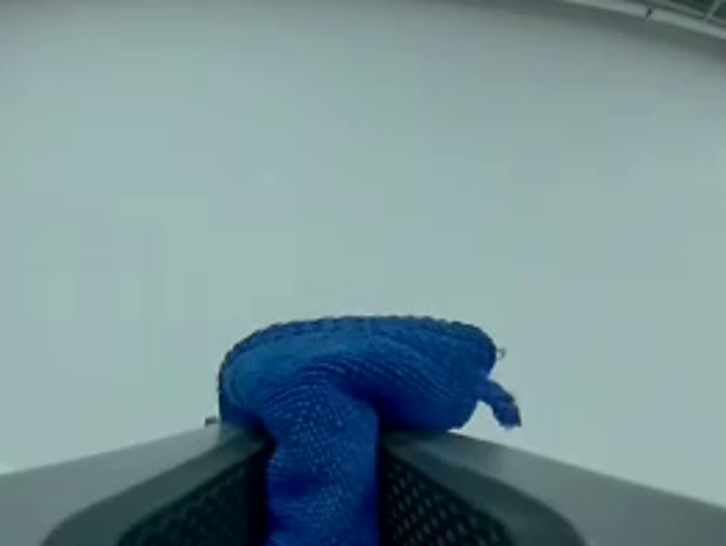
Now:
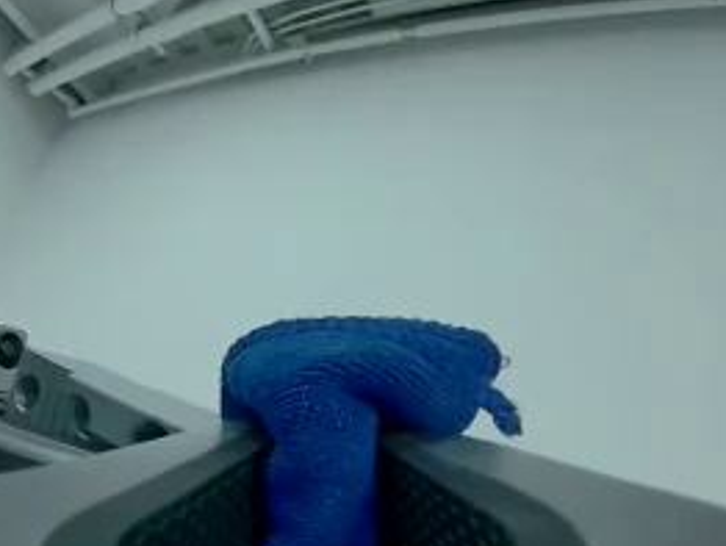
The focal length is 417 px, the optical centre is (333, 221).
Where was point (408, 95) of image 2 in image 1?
[266, 24]
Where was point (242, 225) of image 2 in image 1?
[73, 132]
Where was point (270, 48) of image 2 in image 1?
out of view
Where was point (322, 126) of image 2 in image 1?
[174, 40]
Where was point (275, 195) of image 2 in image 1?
[112, 104]
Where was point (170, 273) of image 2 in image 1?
out of view
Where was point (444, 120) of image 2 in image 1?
[295, 55]
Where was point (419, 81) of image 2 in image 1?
[281, 12]
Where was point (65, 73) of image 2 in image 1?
out of view
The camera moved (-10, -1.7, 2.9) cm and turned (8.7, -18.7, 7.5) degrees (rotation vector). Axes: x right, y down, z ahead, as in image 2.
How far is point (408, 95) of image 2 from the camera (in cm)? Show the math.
In image 1: (266, 24)
Lens distortion: too large to triangulate
Depth ≈ 134.6 cm
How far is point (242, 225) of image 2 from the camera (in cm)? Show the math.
In image 1: (73, 132)
Lens distortion: too large to triangulate
Depth ≈ 130.7 cm
